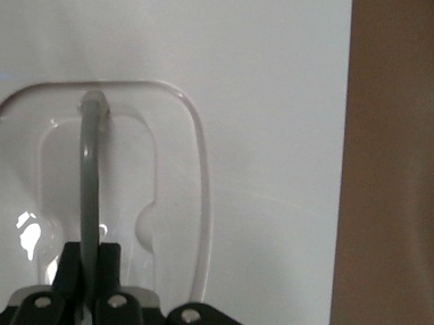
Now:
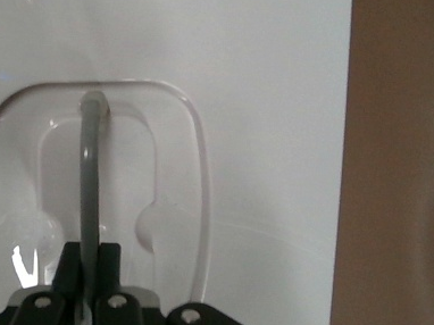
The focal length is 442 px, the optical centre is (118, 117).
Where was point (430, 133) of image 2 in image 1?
[413, 112]
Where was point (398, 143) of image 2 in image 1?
[383, 124]
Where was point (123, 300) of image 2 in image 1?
on the gripper
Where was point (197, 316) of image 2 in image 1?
on the gripper
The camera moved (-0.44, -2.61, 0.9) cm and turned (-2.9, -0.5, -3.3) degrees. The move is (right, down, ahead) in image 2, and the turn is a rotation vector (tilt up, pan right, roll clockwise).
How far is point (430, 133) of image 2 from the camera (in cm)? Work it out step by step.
Same point in image 1: (413, 112)
Lens distortion: small
With the camera's turn undone = (413, 112) rotated by (2.9, 0.5, 3.3) degrees = (419, 107)
Disparity in y = 107 − 133 = -26 px
Pixels from centre = 107 − 117 = -10 px
Depth = (focal length × move down − pixels from centre × move ahead) / disparity = (442 × (-2.61) − (-10) × 0.9) / (-26) = (-1153.62 − (-9)) / (-26) = -1144.62 / (-26) = 44.0 cm
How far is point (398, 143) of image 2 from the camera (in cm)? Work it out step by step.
Same point in image 1: (383, 124)
Lens distortion: small
With the camera's turn undone = (383, 124) rotated by (2.9, 0.5, 3.3) degrees = (388, 117)
Disparity in y = 117 − 143 = -26 px
Pixels from centre = 117 − 117 = 0 px
Depth = (focal length × move down − pixels from centre × move ahead) / disparity = (442 × (-2.61) − 0 × 0.9) / (-26) = (-1153.62 − 0) / (-26) = -1153.62 / (-26) = 44.4 cm
